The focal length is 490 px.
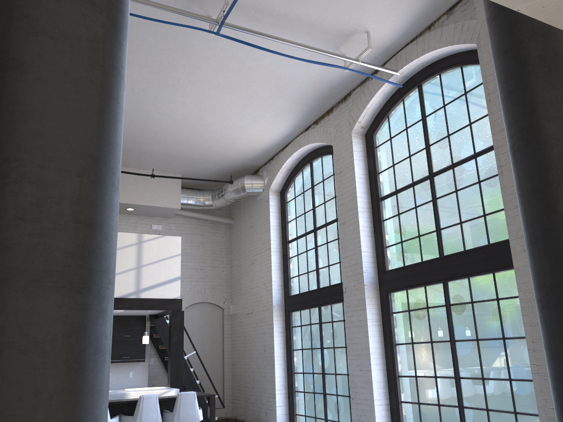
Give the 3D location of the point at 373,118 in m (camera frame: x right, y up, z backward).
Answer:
(1.42, 1.56, -7.58)

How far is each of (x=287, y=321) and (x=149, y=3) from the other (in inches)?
248

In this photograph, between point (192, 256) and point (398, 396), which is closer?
point (398, 396)

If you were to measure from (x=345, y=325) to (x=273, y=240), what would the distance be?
8.94 feet

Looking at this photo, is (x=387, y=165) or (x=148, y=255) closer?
(x=387, y=165)

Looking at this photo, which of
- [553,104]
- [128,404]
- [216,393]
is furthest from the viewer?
[216,393]

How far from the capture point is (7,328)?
1.41 meters

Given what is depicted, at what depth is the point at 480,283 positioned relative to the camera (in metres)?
5.59

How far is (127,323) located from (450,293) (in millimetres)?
6528

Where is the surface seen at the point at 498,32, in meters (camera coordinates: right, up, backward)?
(1.57, 1.34, -3.53)

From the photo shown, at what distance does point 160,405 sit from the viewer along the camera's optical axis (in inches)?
286

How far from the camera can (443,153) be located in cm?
629

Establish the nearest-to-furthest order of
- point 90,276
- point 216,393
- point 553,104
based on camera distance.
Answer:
point 90,276
point 553,104
point 216,393

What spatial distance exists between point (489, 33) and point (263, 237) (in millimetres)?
7152

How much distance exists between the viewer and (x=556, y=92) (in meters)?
3.18

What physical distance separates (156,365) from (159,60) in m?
6.62

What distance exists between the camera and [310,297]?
349 inches

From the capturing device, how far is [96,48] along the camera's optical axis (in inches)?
70.3

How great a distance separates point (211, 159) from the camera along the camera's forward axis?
10.3m

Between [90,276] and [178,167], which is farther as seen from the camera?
[178,167]

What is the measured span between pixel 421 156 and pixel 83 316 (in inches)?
229

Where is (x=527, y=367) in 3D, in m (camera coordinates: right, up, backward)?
(2.51, -1.52, -4.98)

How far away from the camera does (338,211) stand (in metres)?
7.79
